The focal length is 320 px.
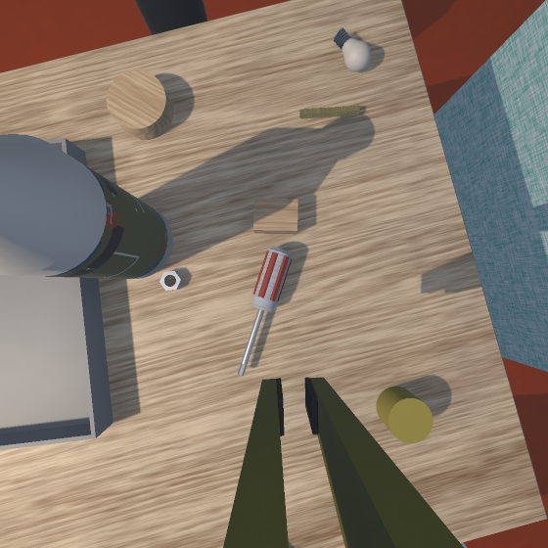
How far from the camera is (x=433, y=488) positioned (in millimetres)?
277

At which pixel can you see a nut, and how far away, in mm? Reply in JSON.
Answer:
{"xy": [165, 278], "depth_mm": 274}

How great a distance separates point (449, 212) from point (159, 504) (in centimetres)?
36.2

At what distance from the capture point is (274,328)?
280mm

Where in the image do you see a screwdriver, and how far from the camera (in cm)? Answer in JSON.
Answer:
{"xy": [267, 292], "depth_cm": 25.9}

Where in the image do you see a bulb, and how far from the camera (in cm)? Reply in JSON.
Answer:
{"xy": [352, 51], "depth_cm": 26.6}

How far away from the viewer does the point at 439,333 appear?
0.281 meters

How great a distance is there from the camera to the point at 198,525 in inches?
10.81

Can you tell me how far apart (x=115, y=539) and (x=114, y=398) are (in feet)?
0.396

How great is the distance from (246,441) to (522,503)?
9.78 inches

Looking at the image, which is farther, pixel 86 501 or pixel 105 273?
pixel 86 501

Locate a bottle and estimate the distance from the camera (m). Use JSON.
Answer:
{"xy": [72, 218], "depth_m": 0.144}

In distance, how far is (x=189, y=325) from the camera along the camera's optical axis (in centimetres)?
27.9

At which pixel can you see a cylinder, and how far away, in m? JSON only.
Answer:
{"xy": [404, 414], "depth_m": 0.250}

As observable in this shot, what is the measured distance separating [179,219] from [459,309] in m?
0.262

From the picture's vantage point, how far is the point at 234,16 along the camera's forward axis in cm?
28.7

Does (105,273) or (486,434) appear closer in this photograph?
(105,273)

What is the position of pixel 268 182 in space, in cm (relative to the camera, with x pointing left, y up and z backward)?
(0.5, 8.2, -28.3)

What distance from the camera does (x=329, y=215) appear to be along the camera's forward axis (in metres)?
0.283

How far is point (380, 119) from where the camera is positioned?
0.937 feet

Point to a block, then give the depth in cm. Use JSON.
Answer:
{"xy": [275, 215], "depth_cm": 26.4}

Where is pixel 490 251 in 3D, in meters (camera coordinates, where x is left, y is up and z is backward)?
(-0.419, 0.045, -0.612)
